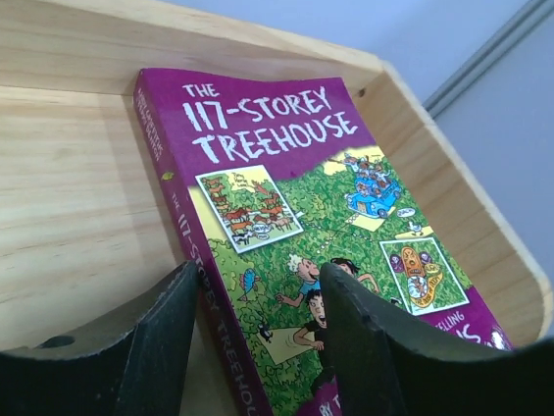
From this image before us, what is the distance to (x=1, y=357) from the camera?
40 mm

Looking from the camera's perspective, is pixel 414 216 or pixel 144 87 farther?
pixel 414 216

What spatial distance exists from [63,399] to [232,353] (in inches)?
3.35

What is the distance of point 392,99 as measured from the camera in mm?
259

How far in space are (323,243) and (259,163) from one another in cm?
4.6

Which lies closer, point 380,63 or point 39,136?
point 39,136

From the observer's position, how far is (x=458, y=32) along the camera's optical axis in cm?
57.5

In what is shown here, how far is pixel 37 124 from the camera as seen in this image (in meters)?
0.159

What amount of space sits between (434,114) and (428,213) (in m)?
0.540

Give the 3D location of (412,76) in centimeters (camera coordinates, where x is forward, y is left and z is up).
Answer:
(62.5, -21.8, 21.2)

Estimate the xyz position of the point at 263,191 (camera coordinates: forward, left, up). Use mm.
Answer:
(166, 6, 7)

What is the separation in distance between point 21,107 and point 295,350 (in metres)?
0.150

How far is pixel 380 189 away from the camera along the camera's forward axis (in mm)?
205

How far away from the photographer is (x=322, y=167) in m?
0.193

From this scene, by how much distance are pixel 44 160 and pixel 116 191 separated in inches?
1.18

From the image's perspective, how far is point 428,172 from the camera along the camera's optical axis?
0.243 meters

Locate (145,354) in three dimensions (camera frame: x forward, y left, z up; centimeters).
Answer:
(7.9, 2.8, -3.1)

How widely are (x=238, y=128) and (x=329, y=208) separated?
0.187 ft

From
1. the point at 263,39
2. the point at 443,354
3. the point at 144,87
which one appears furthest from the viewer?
the point at 263,39

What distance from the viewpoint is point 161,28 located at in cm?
16.3

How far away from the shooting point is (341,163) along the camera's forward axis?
202 mm

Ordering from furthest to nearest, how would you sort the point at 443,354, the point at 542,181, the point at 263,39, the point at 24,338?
the point at 542,181
the point at 263,39
the point at 24,338
the point at 443,354

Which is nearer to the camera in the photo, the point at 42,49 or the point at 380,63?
the point at 42,49
